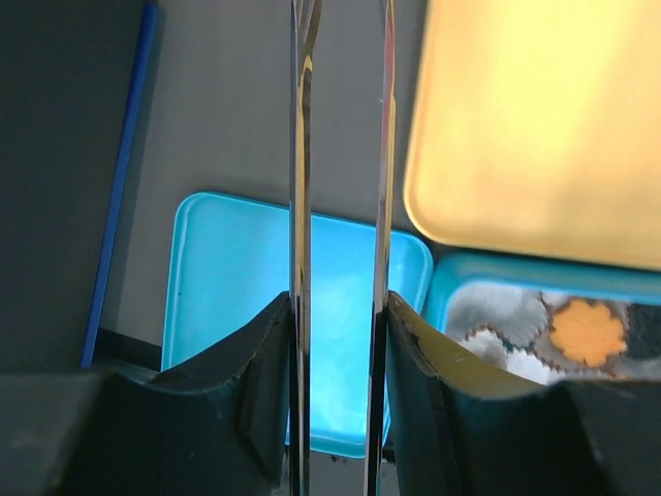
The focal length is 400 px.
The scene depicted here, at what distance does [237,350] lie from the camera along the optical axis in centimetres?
9.0

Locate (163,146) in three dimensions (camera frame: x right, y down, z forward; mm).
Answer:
(-122, -73, 286)

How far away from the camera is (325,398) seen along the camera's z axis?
1.054 ft

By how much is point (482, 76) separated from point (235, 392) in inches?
10.01

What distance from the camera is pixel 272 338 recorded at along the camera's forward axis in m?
0.100

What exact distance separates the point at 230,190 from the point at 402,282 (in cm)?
14.0

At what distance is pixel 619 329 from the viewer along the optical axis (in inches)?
10.16

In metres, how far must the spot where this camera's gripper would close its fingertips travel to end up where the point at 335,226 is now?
0.142

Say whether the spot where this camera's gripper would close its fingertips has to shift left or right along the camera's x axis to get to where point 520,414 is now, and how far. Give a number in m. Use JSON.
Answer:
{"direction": "right", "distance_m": 0.018}

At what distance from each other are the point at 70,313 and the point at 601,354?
365 mm

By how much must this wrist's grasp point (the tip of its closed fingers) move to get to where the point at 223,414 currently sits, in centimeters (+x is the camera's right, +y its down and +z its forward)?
(-1.8, 0.6, -8.9)

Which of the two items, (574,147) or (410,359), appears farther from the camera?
(574,147)

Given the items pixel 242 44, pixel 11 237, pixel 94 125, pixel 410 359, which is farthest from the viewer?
pixel 242 44

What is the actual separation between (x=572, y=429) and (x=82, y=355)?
1.117 feet

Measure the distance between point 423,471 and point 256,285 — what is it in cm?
24.2

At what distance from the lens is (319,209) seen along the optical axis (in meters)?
0.286

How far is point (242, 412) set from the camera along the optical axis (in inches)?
2.81

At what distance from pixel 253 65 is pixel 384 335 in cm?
21.6

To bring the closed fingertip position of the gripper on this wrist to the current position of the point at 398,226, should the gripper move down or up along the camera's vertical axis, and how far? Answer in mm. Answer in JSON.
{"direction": "up", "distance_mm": 34}

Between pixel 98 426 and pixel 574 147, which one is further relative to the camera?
pixel 574 147

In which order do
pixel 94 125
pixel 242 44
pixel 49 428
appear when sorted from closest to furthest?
pixel 49 428
pixel 94 125
pixel 242 44

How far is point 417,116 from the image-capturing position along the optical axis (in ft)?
0.849

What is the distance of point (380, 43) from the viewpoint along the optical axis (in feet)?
0.841

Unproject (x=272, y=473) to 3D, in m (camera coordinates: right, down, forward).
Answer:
(-0.016, 0.056, 0.100)

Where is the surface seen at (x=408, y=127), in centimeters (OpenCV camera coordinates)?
(4.8, -8.0, 26.6)

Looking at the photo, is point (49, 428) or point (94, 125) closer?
point (49, 428)

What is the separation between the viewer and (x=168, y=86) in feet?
0.903
